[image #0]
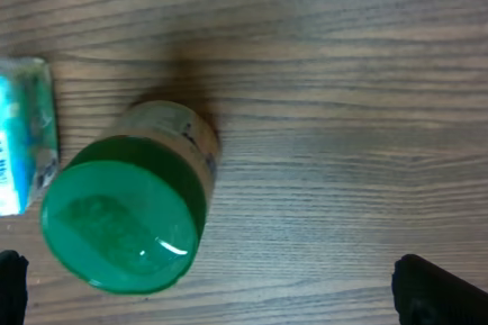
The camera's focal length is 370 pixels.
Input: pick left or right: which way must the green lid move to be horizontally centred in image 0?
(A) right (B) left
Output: (A)
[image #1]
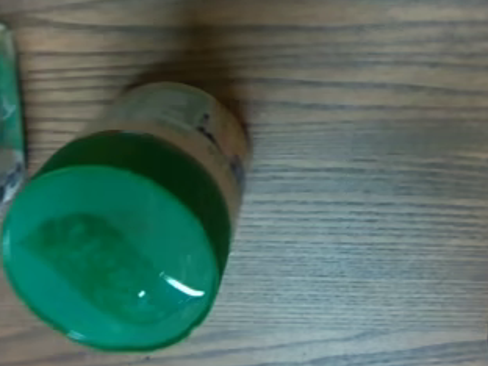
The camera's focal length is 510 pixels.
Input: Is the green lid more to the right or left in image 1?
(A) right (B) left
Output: (B)
